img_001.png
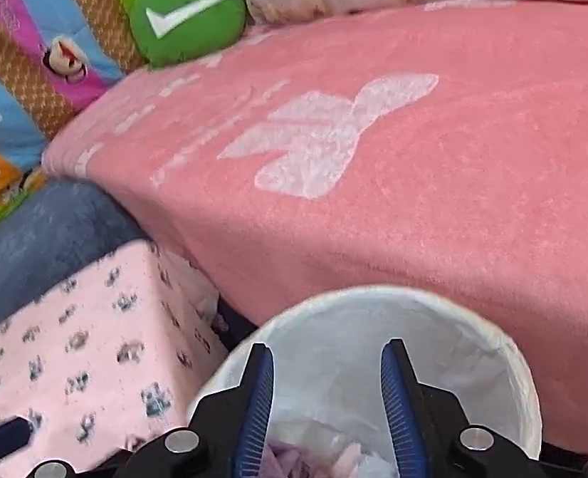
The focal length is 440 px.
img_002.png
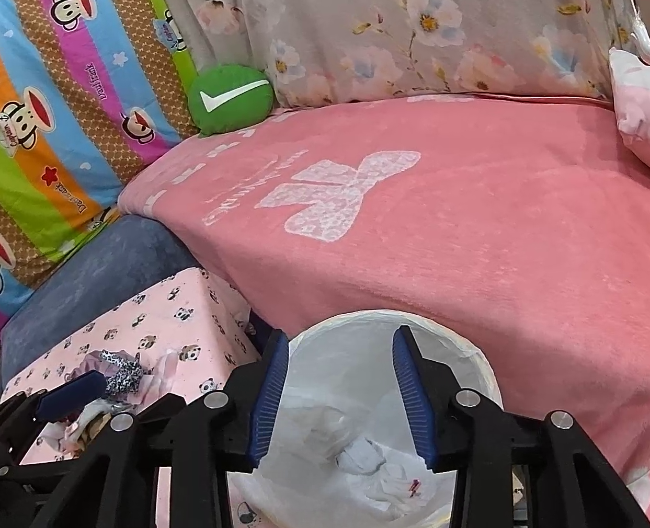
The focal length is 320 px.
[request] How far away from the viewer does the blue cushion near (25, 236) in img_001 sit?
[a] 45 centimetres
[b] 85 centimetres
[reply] b
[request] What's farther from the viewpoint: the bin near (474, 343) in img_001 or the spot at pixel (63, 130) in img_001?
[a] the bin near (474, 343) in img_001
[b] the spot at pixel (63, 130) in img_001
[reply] b
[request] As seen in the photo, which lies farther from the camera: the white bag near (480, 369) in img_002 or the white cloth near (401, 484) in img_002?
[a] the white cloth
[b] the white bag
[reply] a
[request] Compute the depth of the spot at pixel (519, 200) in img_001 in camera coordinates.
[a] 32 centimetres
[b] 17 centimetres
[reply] a
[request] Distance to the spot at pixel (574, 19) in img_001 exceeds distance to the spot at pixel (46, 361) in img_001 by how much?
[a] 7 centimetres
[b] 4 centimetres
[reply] a
